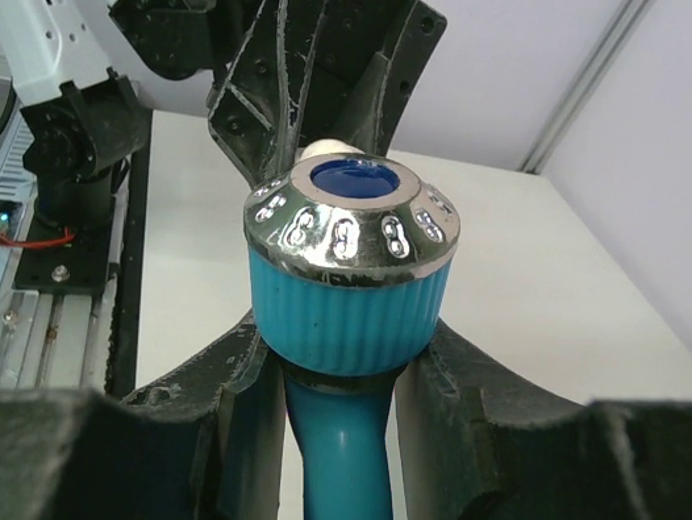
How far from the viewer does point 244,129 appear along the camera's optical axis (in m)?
0.234

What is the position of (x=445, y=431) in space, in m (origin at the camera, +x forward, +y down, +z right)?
(0.080, 0.026, 0.015)

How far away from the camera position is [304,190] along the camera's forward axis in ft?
0.274

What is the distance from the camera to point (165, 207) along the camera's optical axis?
566 millimetres

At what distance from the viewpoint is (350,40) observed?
0.243m

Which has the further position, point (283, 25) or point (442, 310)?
point (442, 310)

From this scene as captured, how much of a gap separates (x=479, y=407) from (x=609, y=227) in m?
0.875

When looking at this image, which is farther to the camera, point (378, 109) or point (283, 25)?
point (378, 109)

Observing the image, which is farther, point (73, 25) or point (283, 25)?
point (73, 25)

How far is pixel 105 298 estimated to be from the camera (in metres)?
0.457

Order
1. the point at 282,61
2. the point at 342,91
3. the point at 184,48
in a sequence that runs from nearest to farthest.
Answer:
the point at 282,61
the point at 342,91
the point at 184,48

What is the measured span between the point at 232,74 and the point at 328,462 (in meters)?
0.193

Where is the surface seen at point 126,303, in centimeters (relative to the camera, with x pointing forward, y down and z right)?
(46.4, 3.9, -19.7)

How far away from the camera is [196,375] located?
8.6 cm

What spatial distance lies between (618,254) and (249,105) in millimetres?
762

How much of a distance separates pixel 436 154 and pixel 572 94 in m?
0.265

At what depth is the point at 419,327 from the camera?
0.290ft

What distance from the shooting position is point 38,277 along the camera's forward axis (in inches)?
17.36

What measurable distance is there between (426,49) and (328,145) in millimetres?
85

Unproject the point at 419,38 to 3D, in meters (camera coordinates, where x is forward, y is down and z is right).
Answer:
(0.238, -0.105, 0.035)

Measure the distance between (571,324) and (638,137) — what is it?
0.358m

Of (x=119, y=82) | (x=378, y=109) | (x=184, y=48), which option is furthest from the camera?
(x=119, y=82)

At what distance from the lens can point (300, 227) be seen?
8.0 cm
